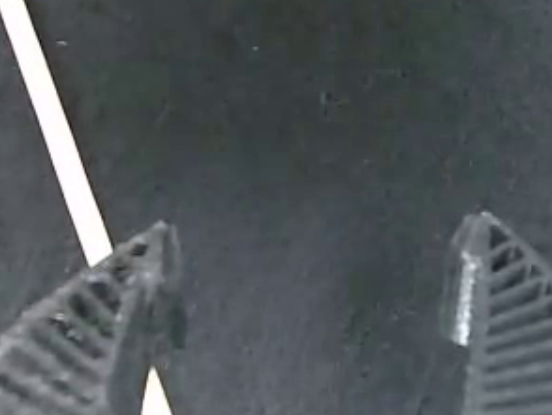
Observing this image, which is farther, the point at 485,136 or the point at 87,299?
the point at 485,136

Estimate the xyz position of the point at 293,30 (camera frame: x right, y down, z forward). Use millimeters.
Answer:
(4, -42, 198)

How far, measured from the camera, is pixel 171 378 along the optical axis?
0.182 meters

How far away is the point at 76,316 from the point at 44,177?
8.6cm

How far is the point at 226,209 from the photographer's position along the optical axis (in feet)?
0.621

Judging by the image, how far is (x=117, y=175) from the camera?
0.622 feet

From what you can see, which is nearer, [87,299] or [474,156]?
[87,299]

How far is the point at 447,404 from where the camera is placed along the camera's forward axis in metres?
0.184

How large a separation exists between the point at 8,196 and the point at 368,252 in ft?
0.264

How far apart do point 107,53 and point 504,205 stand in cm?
9.7

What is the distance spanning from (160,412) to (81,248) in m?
0.038

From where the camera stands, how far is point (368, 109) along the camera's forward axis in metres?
0.195

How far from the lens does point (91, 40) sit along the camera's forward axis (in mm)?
195

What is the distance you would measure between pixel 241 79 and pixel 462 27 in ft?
0.177

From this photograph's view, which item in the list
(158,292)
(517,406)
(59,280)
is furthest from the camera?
(59,280)

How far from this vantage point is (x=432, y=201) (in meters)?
0.192

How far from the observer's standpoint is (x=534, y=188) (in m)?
0.194

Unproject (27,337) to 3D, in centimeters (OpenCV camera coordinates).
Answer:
(-3.0, 1.6, 10.5)

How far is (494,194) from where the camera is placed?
0.193 m

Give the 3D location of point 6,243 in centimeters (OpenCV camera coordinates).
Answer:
(-5.9, 0.8, 18.6)

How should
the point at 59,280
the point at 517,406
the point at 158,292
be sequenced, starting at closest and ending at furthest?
the point at 517,406, the point at 158,292, the point at 59,280

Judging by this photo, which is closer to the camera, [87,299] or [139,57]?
[87,299]

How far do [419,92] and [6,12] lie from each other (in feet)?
0.323
